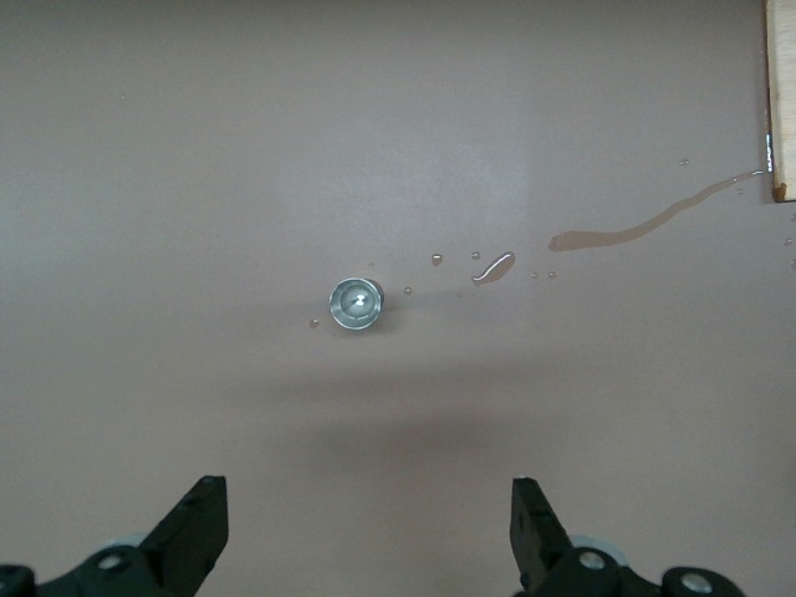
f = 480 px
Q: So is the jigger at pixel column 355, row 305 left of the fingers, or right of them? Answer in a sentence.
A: Measured against the claw, the jigger at pixel column 355, row 305 lies left.
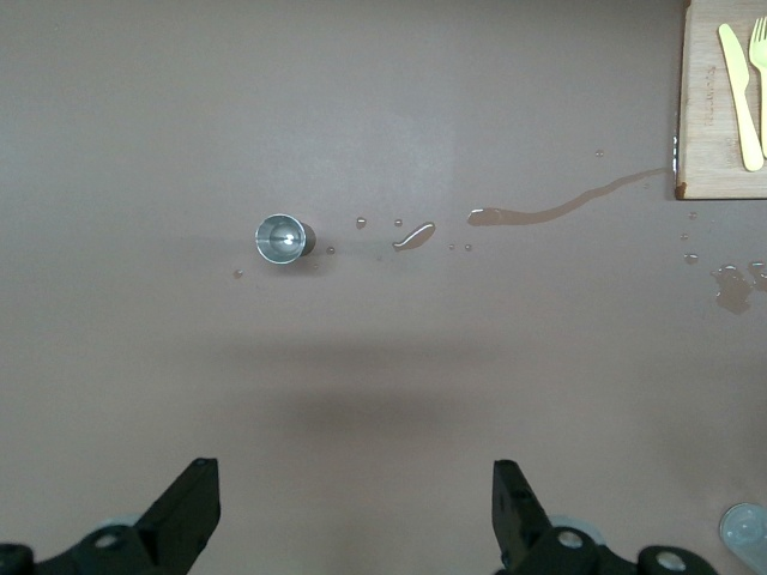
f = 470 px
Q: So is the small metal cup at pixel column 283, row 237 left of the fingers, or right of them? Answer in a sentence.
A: Measured against the claw, the small metal cup at pixel column 283, row 237 lies left.
